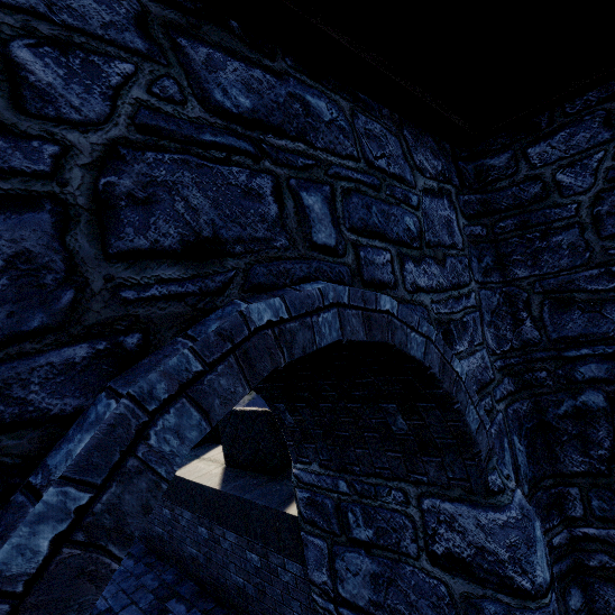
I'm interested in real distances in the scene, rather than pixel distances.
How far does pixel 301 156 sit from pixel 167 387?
1.45 metres

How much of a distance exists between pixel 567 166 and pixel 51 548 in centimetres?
450

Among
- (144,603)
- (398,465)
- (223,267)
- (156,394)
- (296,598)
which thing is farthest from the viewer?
(144,603)

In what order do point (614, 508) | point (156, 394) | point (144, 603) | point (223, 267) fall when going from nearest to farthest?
point (156, 394)
point (223, 267)
point (614, 508)
point (144, 603)

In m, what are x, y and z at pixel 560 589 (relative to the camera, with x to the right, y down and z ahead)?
(2.34, 2.61, 3.58)

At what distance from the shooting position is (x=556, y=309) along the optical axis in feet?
12.1

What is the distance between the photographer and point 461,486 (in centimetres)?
284

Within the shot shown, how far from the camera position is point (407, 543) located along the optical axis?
10.5 feet

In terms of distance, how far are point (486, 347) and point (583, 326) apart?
0.99 metres

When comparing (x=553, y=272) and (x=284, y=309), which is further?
(x=553, y=272)

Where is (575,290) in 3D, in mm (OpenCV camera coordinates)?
(2563, -180, 3568)

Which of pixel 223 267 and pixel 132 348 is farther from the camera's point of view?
pixel 223 267

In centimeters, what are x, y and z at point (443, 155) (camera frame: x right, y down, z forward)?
(137, -154, 362)

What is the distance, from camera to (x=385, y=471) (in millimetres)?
3289

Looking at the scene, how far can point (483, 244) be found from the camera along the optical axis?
380cm

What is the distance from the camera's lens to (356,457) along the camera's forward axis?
3.48 m

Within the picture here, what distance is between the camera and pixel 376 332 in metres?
2.02

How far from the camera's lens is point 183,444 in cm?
114

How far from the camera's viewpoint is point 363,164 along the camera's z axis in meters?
2.45

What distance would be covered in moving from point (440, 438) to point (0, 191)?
2.97 metres

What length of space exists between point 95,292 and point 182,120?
82cm

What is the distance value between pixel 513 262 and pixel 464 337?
1306 millimetres

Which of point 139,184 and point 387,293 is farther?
point 387,293
